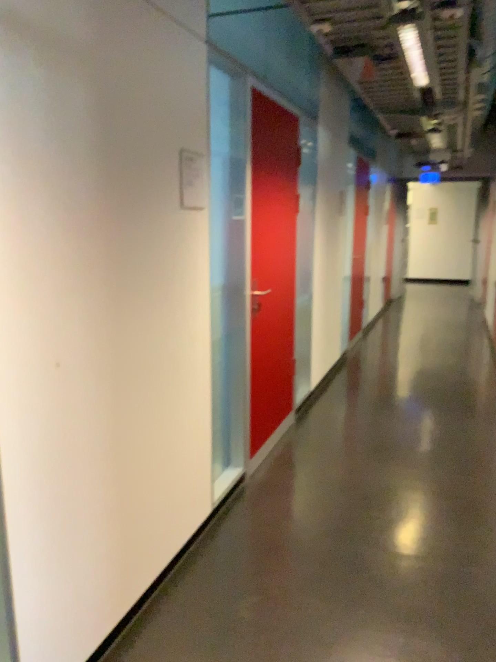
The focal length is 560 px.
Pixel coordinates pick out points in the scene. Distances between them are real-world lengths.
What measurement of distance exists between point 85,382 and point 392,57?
2374 mm

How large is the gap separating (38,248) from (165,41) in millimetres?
1095

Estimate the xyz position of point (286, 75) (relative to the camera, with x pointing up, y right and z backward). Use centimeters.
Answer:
(182, 29, -408)

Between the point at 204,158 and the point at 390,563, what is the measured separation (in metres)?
1.89

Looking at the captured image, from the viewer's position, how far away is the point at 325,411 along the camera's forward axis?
4.40 m

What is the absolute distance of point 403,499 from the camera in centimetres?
291

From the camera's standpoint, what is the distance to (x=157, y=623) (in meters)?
2.01

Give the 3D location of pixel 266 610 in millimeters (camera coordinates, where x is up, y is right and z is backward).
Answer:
(-1072, 72, -2084)

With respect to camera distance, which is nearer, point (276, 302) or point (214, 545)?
point (214, 545)

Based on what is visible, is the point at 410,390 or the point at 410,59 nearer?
the point at 410,59

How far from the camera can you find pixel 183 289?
87.1 inches

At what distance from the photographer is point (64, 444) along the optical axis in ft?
5.23

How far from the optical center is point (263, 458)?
11.1 feet

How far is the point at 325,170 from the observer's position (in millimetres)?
3807

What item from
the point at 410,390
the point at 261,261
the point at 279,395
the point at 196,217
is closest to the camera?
the point at 196,217

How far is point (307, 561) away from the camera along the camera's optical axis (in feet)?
7.83

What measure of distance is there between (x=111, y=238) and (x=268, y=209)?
4.99 ft

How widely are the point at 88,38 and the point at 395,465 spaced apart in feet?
9.02

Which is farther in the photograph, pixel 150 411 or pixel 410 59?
pixel 410 59

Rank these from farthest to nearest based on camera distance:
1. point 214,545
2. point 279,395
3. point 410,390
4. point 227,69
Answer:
point 410,390
point 279,395
point 227,69
point 214,545

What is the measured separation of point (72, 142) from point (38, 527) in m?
1.05

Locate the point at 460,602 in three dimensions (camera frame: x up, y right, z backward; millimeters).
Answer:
(-1072, 820, -2143)

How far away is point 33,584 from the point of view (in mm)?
1476
